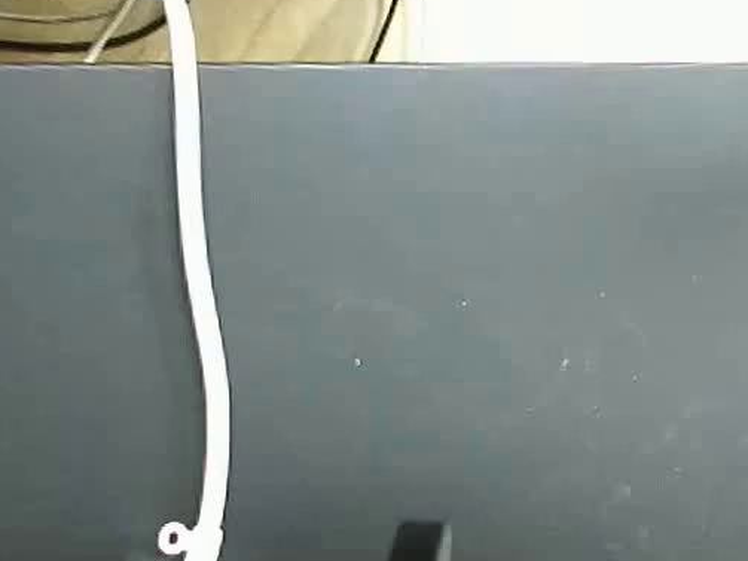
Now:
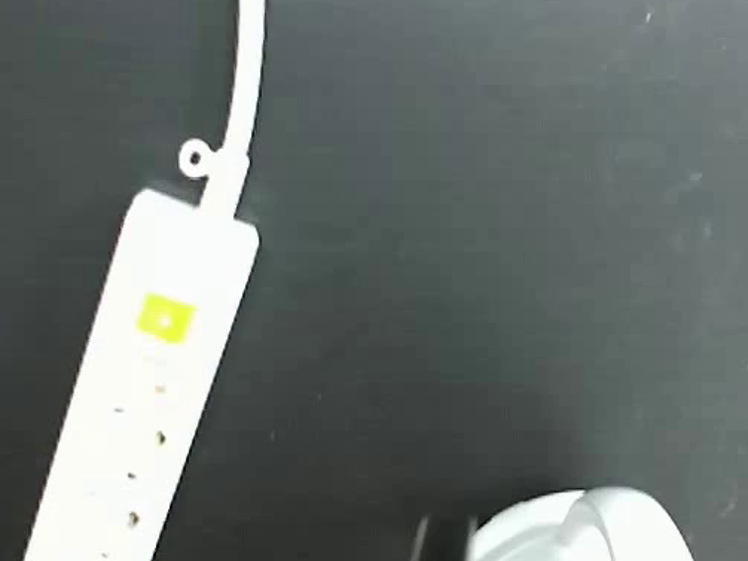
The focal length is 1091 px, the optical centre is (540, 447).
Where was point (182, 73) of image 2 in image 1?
[158, 472]
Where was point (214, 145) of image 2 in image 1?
[190, 524]
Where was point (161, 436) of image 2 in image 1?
out of view
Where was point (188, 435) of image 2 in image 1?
out of view
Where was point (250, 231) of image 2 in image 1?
out of view
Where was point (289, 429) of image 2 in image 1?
out of view
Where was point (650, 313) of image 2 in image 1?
out of view
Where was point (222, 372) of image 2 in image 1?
out of view
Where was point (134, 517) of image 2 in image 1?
out of view
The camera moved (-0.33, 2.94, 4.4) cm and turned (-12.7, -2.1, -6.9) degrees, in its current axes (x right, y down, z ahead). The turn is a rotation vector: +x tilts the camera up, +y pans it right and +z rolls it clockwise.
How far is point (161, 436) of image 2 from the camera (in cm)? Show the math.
Match in image 1: out of view, so can't triangulate
Depth ≈ 47.7 cm
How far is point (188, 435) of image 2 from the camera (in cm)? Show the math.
Match in image 1: out of view, so can't triangulate
Depth ≈ 48.1 cm
